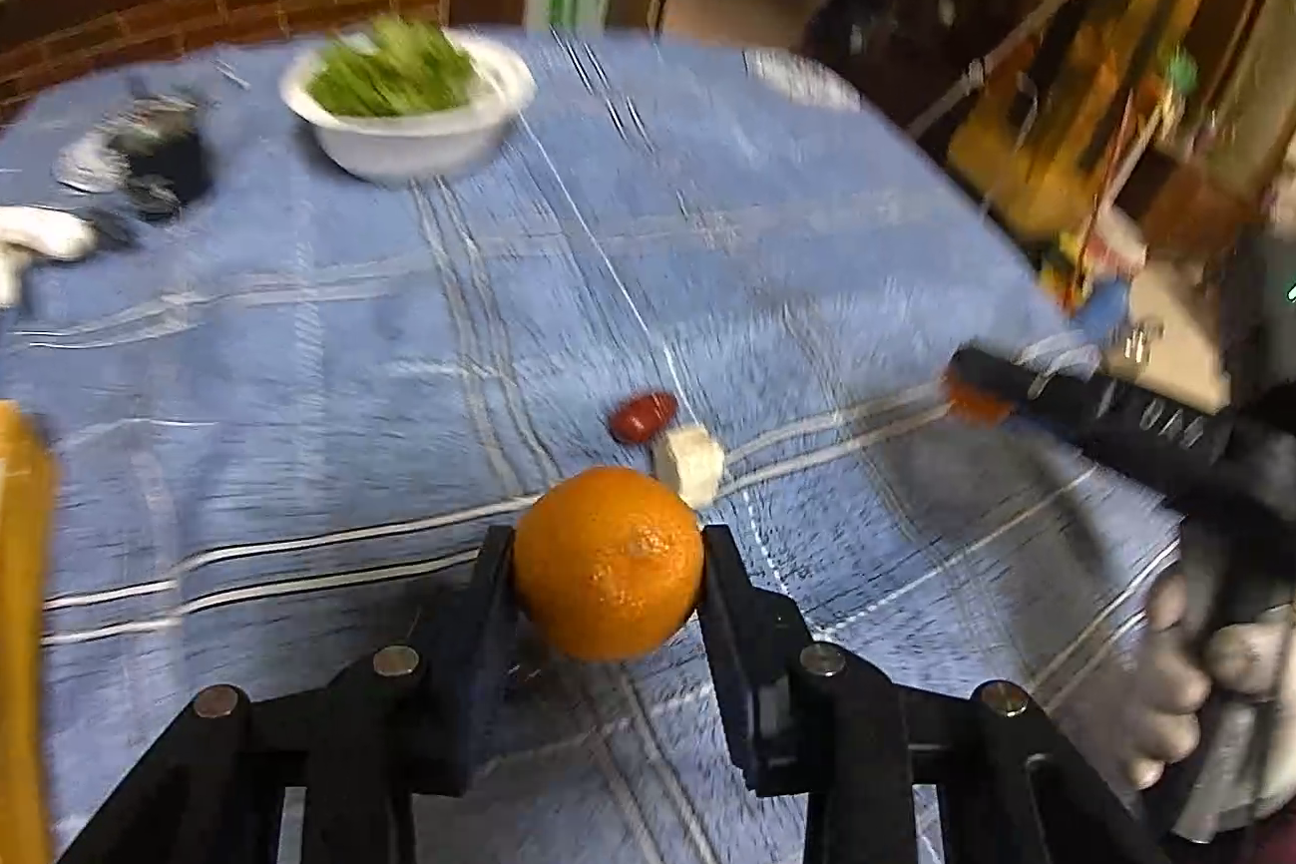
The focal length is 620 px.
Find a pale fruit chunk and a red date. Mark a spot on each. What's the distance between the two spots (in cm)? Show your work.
Pale fruit chunk: pixel (688, 466), depth ~ 21.2 cm
Red date: pixel (644, 416), depth ~ 23.2 cm
Offset in the image plane ~ 2.2 cm
Depth offset = 23.2 - 21.2 = 2.0 cm
Straight-line distance = sqrt(offset in the image plane**2 + depth offset**2) = sqrt(2.2**2 + 2.0**2) = 3.0 cm
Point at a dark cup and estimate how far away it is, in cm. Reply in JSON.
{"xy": [165, 162], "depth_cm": 26.3}
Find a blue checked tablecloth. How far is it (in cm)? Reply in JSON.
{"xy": [374, 351], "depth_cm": 23.9}
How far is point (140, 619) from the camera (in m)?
0.151
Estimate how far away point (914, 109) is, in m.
2.301
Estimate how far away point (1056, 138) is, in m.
1.494
